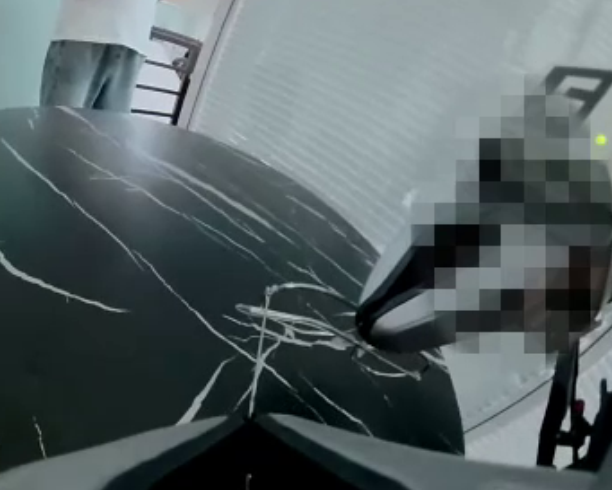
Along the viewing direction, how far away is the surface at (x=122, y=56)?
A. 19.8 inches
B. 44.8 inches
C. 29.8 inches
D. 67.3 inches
C. 29.8 inches
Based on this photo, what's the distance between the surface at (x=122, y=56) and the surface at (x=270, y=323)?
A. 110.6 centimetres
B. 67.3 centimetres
A. 110.6 centimetres
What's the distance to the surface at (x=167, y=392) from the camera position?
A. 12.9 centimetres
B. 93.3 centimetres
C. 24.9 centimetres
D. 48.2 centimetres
A. 12.9 centimetres
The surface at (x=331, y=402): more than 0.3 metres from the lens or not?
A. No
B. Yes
A. No
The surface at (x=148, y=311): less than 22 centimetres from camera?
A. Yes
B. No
A. Yes
